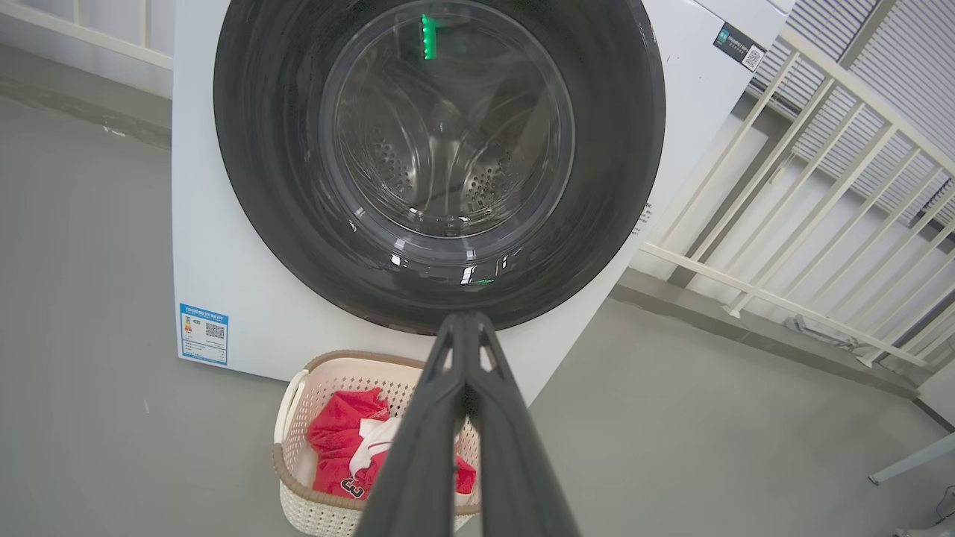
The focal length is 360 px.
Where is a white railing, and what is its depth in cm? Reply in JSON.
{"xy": [754, 289], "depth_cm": 176.4}
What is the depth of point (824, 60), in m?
1.196
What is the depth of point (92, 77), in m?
1.126
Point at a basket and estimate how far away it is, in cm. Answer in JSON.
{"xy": [323, 515], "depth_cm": 40.7}
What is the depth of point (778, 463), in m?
1.045
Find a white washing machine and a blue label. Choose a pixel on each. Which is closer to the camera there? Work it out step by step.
White washing machine: at (433, 146), depth ≈ 46.6 cm
Blue label: at (204, 325), depth ≈ 54.3 cm
Comparison: 46.6 < 54.3
Closer to the camera: white washing machine
